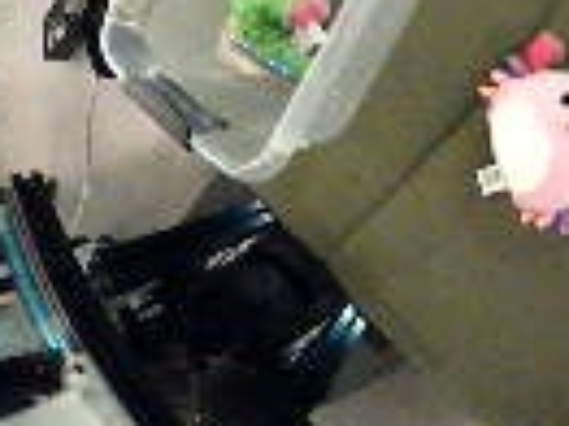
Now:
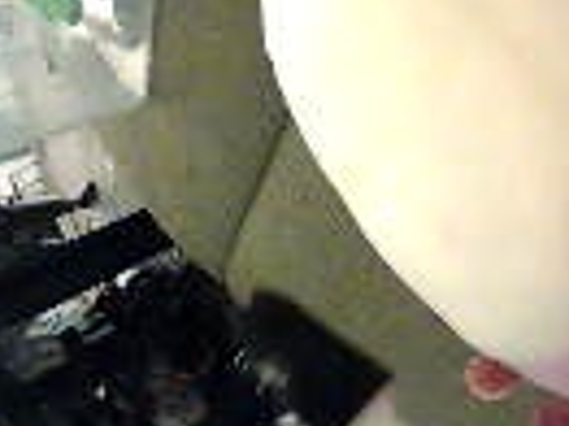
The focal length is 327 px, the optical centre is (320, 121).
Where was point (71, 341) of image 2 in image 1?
[125, 316]
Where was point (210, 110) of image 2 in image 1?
[383, 149]
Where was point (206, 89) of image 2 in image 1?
[384, 138]
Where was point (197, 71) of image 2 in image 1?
[381, 129]
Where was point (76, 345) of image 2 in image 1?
[128, 320]
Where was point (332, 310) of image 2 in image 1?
[425, 251]
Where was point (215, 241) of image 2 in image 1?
[346, 221]
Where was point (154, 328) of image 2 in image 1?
[189, 313]
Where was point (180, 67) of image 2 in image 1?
[367, 124]
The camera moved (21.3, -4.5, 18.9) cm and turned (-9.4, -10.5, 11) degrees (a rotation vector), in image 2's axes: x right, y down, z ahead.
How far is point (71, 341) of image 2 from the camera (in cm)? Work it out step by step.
Match in image 1: (125, 316)
Lens distortion: too large to triangulate
Depth ≈ 37.2 cm
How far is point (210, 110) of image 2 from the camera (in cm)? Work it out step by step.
Match in image 1: (383, 149)
Lens distortion: small
With the camera's turn undone = (383, 149) rotated by (9.4, 10.5, -11) degrees = (447, 76)
Shift in x = 447 - 210 = 237 px
Pixels from centre = 447 - 320 = 127 px
Depth = (focal length · move right - pixels from centre · move ahead) / shift = (327 · 21.3 - 127 · 18.9) / 237 = (6965.1 - 2400.3) / 237 = 4564.8 / 237 = 19.3 cm
